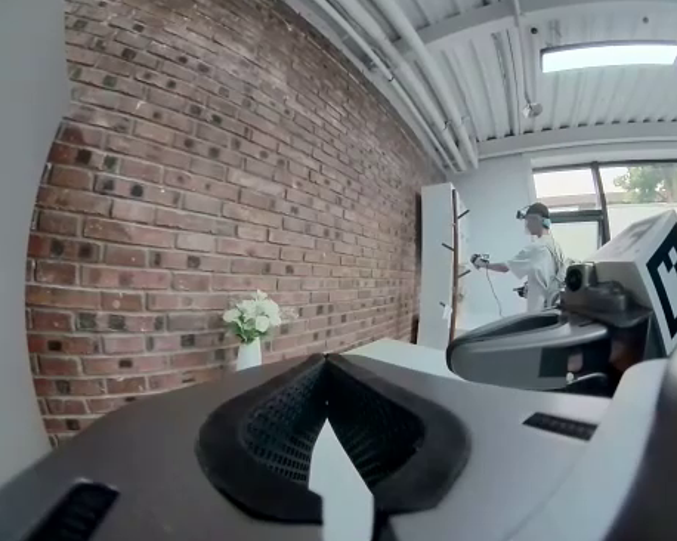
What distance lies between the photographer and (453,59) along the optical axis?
49.46 inches

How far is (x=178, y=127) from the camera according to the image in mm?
475

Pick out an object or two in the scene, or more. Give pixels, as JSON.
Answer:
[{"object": "person", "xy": [537, 259]}]

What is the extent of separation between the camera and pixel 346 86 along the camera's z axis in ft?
3.475

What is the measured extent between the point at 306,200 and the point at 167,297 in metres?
0.615

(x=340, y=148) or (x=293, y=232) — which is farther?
(x=340, y=148)

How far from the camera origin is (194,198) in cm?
54.6

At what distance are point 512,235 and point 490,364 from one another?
2939mm

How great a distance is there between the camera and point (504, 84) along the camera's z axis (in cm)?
140.1

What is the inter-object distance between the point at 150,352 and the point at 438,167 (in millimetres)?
3033

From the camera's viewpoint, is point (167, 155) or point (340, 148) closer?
point (167, 155)

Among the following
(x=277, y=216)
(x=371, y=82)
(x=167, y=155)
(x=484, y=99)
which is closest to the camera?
(x=167, y=155)

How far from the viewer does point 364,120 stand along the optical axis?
1197mm

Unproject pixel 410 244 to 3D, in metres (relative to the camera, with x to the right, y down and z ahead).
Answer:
(0.566, -0.198, 1.717)

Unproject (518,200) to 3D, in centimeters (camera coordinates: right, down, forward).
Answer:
(217.3, -79.2, 222.5)

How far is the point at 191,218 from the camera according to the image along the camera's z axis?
0.545 metres

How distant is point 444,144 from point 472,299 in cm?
181.1

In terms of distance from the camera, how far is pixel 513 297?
88.50 inches
